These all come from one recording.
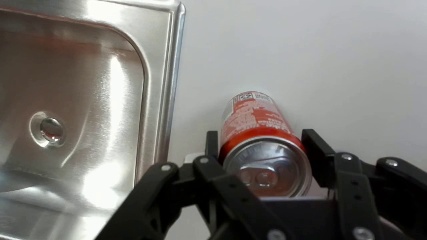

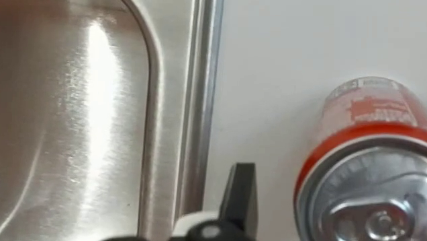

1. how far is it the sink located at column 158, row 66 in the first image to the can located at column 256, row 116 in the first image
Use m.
0.127
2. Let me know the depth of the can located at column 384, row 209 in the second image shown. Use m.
0.146
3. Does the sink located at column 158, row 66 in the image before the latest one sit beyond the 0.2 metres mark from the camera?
Yes
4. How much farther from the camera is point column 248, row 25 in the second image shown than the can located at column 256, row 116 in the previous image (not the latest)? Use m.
0.083
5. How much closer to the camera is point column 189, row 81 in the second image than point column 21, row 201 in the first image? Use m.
0.051
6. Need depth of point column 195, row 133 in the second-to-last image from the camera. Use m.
0.266
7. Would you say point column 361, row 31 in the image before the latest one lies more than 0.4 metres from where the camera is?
No
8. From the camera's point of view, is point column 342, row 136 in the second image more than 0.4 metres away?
No
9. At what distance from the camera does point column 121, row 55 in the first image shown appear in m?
0.253
